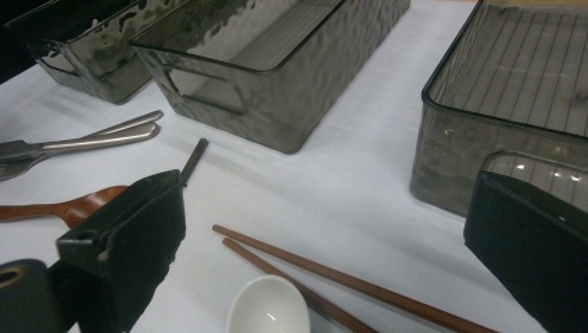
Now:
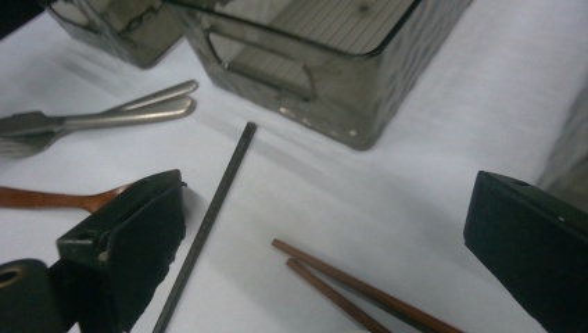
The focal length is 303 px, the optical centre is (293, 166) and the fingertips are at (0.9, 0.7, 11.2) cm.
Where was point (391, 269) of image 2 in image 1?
[314, 241]
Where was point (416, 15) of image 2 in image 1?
[314, 44]
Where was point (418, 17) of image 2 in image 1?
[317, 46]
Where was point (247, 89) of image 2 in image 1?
[200, 113]
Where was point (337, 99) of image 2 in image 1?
[261, 110]
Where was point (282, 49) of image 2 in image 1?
[217, 73]
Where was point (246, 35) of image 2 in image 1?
[192, 66]
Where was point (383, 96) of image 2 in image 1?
[297, 107]
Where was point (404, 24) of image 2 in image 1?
[300, 48]
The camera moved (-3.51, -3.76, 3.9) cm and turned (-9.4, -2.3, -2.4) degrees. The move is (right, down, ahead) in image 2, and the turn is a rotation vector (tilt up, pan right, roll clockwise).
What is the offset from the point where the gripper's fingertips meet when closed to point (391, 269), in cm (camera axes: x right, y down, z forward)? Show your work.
Match in image 1: (314, 241)
Lens distortion: small
With the camera's turn undone = (314, 241) rotated by (9.4, 2.3, 2.4) degrees = (323, 191)
Parallax in y = 191 − 269 = -78 px
Pixels from centre = 191 − 166 = 25 px
Depth = (focal length × move down − pixels from centre × move ahead) / parallax = (303 × (-3.76) − 25 × 3.9) / (-78) = (-1139.28 − 97.5) / (-78) = -1236.78 / (-78) = 15.9 cm
Right of the camera = (x − centre x) × depth / focal length = (391 − 293) × 15.9 / 303 = 5.1 cm
Down from the camera = (y − centre y) × depth / focal length = (269 − 166) × 15.9 / 303 = 5.4 cm
From the fingertips = (right, down, depth) − fingertips = (5.1, 5.4, 15.9) − (0.9, 0.7, 11.2) = (4.2, 4.7, 4.7) cm
Would closing now pinch that exact spot? no
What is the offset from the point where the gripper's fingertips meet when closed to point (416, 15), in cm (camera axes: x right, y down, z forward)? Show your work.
Match in image 1: (314, 44)
Lens distortion: small
With the camera's turn undone = (314, 44) rotated by (9.4, 2.3, 2.4) degrees = (335, -18)
Parallax in x = 335 − 416 = -81 px
Pixels from centre = 335 − 293 = 42 px
Depth = (focal length × move right − pixels from centre × move ahead) / parallax = (303 × (-3.51) − 42 × 3.9) / (-81) = (-1063.53 − 163.8) / (-81) = -1227.33 / (-81) = 15.2 cm
Right of the camera = (x − centre x) × depth / focal length = (416 − 293) × 15.2 / 303 = 6.2 cm
Down from the camera = (y − centre y) × depth / focal length = (15 − 166) × 15.2 / 303 = -7.6 cm
From the fingertips = (right, down, depth) − fingertips = (6.2, -7.6, 15.2) − (0.9, 0.7, 11.2) = (5.3, -8.3, 4.0) cm
Would closing now pinch that exact spot? no
